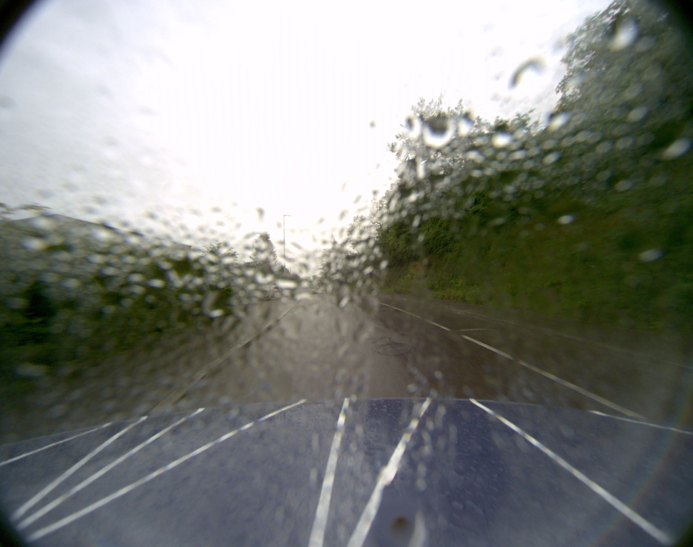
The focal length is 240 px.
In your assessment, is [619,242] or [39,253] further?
[619,242]

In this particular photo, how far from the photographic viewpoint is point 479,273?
462 inches

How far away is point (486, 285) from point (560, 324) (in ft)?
14.3

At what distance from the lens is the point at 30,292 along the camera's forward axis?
315 cm

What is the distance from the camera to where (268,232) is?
86.4ft

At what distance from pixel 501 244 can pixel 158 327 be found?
12836 mm

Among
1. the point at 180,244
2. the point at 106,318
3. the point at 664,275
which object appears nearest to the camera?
the point at 106,318

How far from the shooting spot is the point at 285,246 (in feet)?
78.2

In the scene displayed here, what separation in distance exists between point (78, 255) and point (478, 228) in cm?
1444

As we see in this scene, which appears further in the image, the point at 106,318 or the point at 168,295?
the point at 168,295

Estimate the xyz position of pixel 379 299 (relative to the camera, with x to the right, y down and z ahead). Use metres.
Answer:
(2.47, 1.80, 18.87)

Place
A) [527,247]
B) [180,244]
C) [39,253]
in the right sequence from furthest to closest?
[180,244] > [527,247] > [39,253]

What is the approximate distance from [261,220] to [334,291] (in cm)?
3499

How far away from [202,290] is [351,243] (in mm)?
44405

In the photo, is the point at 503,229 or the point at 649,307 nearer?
the point at 649,307

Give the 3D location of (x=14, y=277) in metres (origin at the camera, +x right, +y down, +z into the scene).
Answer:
(-3.80, 0.02, 2.77)

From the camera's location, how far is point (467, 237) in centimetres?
1434

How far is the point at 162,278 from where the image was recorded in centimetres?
621

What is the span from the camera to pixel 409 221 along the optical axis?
22.9 m

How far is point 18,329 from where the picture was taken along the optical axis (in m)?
3.05

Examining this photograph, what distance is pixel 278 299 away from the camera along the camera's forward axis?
775 inches

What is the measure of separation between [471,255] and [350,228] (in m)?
41.1

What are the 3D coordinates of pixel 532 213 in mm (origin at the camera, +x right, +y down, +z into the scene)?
(8047, -2763, 10619)
